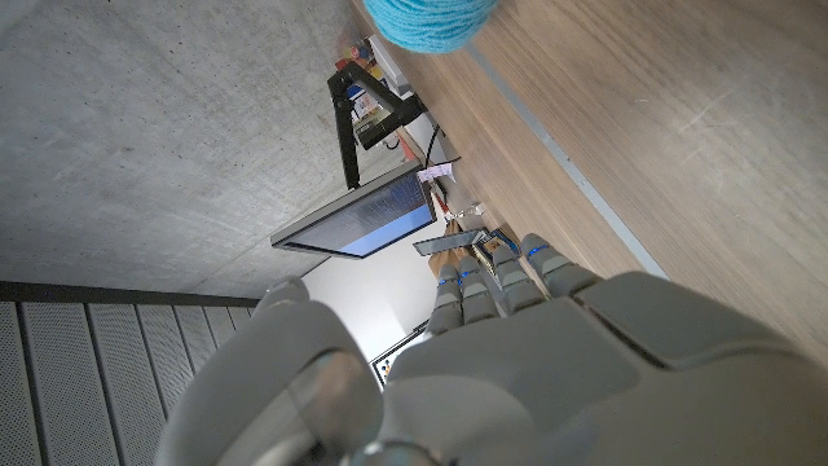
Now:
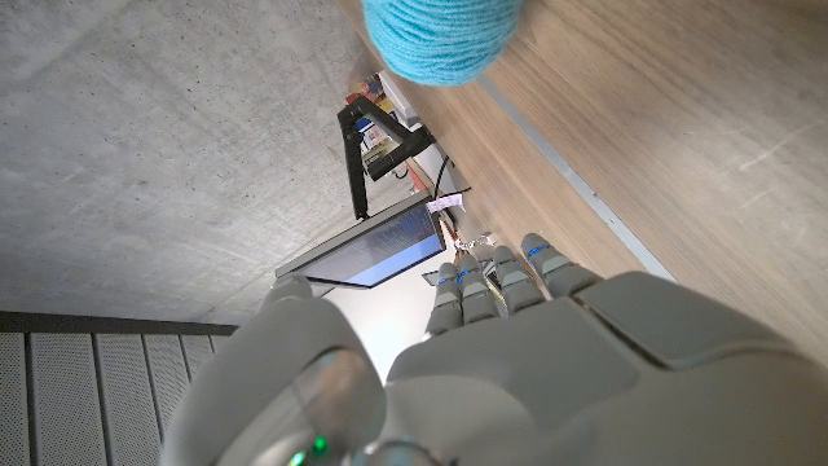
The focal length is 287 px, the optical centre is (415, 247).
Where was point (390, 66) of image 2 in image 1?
[382, 33]
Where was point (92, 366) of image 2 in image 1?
[87, 335]
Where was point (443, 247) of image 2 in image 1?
[433, 219]
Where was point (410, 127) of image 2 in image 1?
[401, 95]
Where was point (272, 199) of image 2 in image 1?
[261, 169]
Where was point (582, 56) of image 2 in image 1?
[558, 28]
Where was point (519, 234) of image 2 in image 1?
[508, 206]
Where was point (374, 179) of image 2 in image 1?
[365, 148]
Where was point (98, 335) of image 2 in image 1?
[91, 305]
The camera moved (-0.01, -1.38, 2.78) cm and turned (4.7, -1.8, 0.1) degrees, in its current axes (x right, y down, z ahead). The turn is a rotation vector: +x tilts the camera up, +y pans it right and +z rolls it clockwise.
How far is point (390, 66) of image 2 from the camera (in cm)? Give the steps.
Match in image 1: (382, 33)
Lens distortion: small, but non-square pixels can throw off triangulation
Depth by eye ≈ 20.8 cm
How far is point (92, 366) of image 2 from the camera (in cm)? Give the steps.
Match in image 1: (87, 335)
Lens distortion: small, but non-square pixels can throw off triangulation
Depth by eye ≈ 120.5 cm
